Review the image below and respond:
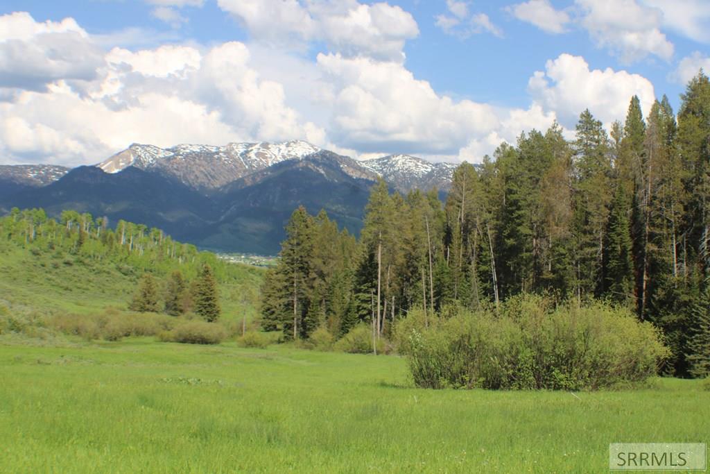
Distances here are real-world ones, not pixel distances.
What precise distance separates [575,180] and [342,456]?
58427 millimetres

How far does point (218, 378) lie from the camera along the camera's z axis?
28.9 meters

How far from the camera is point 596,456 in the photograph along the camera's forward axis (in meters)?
9.98

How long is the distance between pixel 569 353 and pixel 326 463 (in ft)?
64.7

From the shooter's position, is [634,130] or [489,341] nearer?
[489,341]

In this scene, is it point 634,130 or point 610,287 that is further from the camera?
point 634,130

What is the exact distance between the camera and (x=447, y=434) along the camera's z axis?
40.9 feet

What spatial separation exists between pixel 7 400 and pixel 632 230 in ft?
181

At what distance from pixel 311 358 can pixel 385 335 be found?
20.9 metres

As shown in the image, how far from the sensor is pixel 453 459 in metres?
9.48

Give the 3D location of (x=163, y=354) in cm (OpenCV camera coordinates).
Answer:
(-1779, 1088, 5059)

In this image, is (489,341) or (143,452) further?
(489,341)

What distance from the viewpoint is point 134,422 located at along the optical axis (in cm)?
1274

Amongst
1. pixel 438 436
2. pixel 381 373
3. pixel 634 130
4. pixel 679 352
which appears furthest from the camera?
pixel 634 130

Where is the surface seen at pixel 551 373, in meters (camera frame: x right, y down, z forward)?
(9.30, 6.46, 25.80)

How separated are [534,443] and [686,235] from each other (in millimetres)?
48465

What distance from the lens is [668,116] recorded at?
6275 centimetres

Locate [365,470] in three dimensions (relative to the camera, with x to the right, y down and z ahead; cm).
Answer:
(16, 368, 860)

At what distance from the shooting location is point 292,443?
11070 mm

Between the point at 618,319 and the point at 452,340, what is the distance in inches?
410

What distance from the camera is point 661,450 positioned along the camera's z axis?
10.8 metres

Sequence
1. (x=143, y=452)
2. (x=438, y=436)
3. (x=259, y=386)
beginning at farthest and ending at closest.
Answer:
(x=259, y=386)
(x=438, y=436)
(x=143, y=452)

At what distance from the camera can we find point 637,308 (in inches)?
2106
